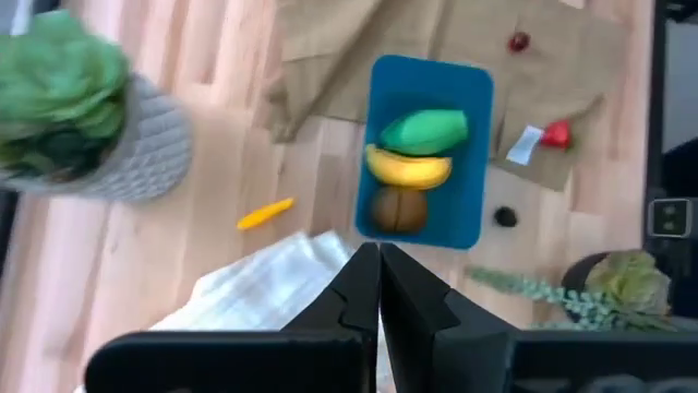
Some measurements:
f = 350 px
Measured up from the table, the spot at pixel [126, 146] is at twelve centimetres.
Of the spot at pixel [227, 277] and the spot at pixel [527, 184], the spot at pixel [227, 277] is higher.
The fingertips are twenty-nine centimetres off the table.
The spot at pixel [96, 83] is fifteen centimetres above the table.
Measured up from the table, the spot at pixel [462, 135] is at five centimetres.
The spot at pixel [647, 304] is eight centimetres above the table.
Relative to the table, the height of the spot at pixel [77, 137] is fourteen centimetres.
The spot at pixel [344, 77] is zero centimetres above the table.
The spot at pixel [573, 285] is five centimetres above the table.
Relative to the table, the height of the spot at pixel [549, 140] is two centimetres.
